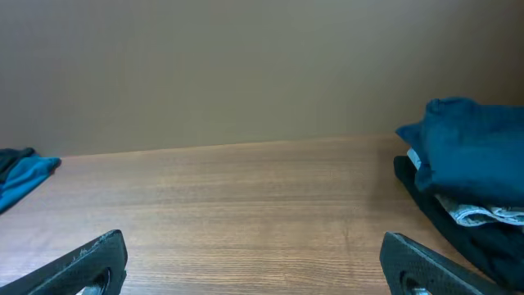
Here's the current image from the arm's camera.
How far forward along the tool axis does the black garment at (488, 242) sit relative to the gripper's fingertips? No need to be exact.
133 millimetres
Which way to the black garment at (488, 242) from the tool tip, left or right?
right
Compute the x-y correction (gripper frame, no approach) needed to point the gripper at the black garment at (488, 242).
right by 233 millimetres, down by 129 millimetres
